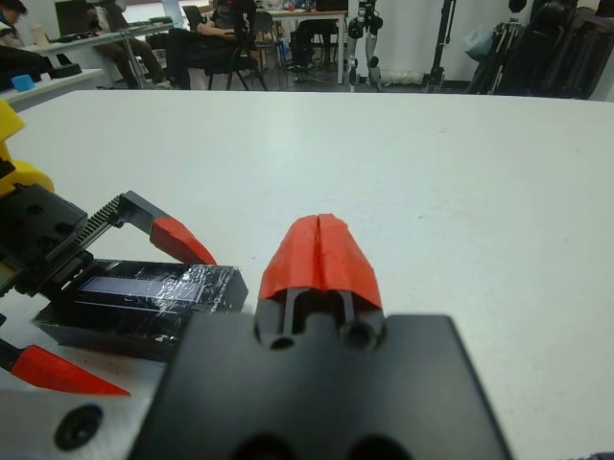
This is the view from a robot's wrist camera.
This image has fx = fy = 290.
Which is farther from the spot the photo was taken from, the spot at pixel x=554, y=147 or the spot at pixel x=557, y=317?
The spot at pixel x=554, y=147
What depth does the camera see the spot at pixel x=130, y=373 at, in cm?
15.9 cm
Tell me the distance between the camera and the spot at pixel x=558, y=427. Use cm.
13.0 cm
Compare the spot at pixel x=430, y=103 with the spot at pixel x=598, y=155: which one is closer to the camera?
The spot at pixel x=598, y=155
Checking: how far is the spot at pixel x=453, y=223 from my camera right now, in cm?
24.8 cm
